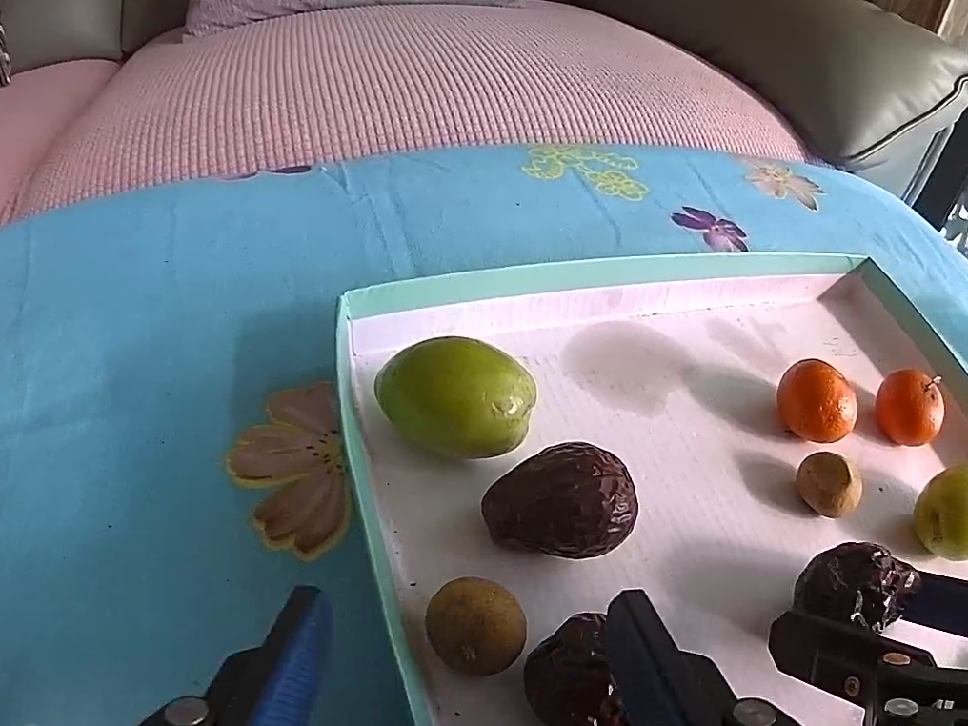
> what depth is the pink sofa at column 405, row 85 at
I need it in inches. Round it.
Roughly 15 inches.
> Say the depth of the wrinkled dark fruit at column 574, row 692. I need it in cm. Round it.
I'd say 13 centimeters.
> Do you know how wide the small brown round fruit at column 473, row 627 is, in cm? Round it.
I'd put it at 3 centimeters.
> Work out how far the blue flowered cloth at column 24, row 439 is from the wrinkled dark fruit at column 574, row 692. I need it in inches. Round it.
Estimated: 9 inches.
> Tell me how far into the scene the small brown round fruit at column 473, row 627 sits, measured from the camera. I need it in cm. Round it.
It's about 14 centimeters away.
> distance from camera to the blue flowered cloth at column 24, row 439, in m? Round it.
It's about 0.19 meters away.
